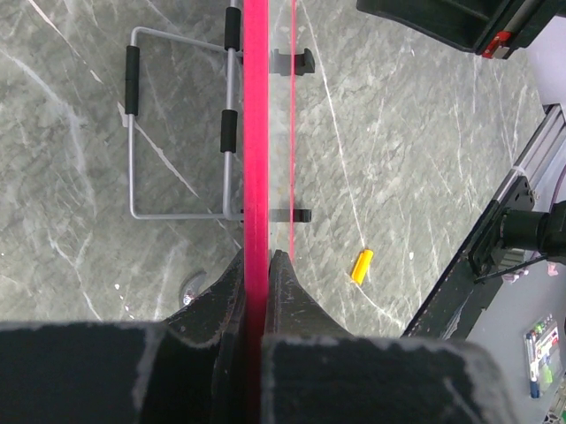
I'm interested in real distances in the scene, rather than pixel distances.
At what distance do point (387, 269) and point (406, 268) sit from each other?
0.121 feet

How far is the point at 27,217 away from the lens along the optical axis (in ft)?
0.90

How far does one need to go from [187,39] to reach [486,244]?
0.52 metres

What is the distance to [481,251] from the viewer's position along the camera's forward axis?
590 mm

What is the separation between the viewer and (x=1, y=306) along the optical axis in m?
0.27

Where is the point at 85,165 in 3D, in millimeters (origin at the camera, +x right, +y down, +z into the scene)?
(-153, -36, 292)

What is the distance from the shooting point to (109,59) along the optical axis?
0.30 m

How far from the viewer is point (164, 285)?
1.089ft

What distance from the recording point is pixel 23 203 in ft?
0.89

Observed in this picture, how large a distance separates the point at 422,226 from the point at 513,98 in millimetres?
304

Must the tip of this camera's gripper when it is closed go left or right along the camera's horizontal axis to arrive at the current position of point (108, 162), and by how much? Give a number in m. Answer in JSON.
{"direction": "left", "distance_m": 0.132}

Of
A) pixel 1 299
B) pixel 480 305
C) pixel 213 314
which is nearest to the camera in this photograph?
pixel 213 314

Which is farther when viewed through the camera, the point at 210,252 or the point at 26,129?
the point at 210,252

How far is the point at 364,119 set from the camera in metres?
0.45

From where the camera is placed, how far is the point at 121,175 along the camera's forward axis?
1.009 feet

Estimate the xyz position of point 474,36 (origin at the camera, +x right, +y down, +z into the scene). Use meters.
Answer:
(0.120, -0.110, 0.239)

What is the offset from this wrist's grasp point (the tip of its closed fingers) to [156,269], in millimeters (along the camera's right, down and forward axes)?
(-102, 32, 178)

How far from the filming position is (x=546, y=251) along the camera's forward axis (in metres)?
0.55

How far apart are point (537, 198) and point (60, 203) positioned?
0.75 metres

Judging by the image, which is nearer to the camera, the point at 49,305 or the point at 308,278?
the point at 49,305

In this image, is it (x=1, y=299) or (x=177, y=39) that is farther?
(x=177, y=39)

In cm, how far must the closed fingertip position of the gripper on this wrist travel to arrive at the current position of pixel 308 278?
27.7

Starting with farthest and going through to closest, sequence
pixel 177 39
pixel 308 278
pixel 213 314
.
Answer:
pixel 308 278, pixel 177 39, pixel 213 314

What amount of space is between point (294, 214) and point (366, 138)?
0.455ft

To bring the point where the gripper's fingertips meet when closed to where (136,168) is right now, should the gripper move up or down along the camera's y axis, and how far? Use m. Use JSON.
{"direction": "up", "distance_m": 0.054}

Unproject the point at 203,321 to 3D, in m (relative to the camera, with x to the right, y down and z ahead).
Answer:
(-0.017, 0.023, 0.080)

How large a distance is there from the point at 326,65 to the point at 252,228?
14.06 inches
